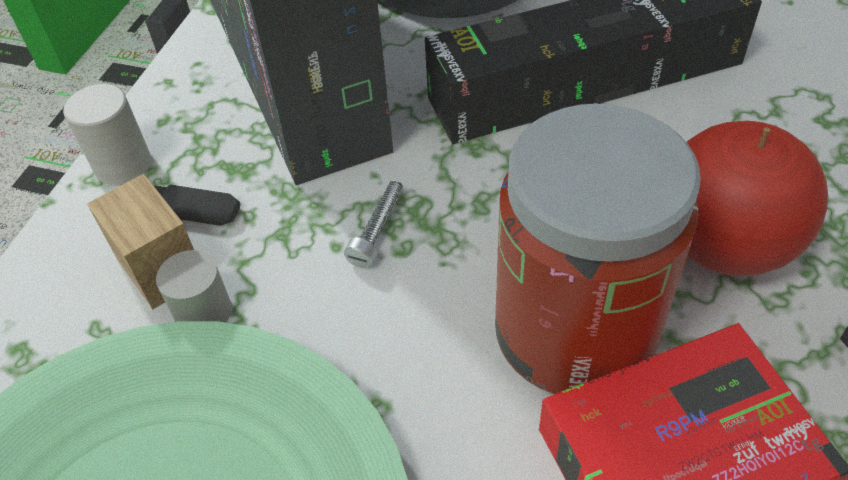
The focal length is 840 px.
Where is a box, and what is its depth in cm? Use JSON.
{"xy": [577, 57], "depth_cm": 44.2}
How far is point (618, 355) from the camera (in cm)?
32.9
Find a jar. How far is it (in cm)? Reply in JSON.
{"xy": [591, 242], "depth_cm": 27.8}
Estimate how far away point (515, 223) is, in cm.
30.2
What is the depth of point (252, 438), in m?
0.35
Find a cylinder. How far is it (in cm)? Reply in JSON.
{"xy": [108, 133], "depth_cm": 42.6}
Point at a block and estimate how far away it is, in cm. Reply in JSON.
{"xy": [140, 232], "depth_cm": 37.6}
